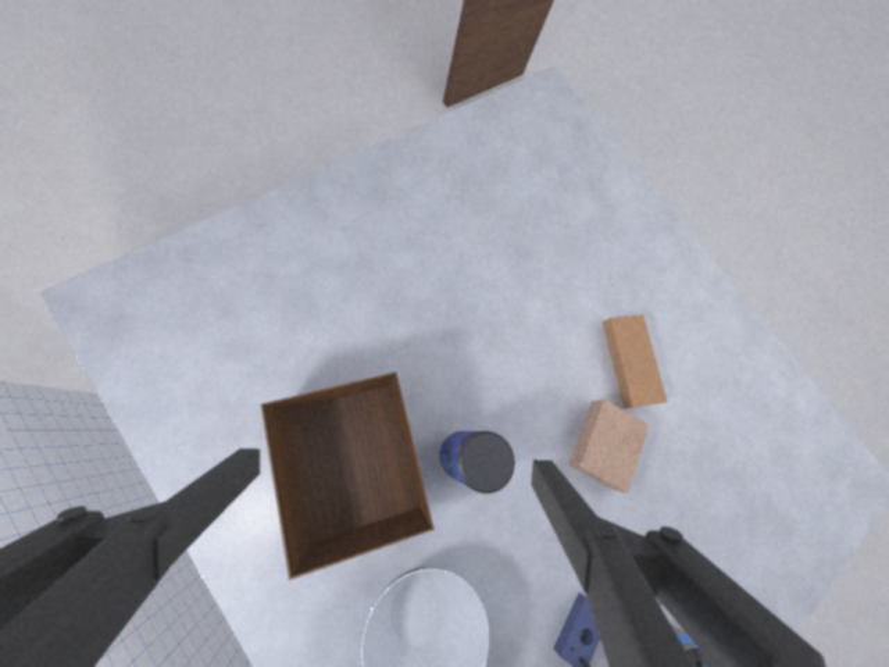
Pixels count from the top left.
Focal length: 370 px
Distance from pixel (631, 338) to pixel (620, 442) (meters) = 0.167
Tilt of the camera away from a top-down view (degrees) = 18
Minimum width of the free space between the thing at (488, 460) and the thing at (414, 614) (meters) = 0.091
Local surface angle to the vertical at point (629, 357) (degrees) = 90
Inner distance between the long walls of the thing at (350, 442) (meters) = 0.140
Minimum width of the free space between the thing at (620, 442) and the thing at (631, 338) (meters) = 0.015
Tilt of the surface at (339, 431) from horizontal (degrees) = 0
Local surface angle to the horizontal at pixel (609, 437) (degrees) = 0
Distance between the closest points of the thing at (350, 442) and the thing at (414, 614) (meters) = 0.044
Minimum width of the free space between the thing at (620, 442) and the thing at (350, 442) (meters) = 0.222
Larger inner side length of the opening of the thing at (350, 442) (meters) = 0.166
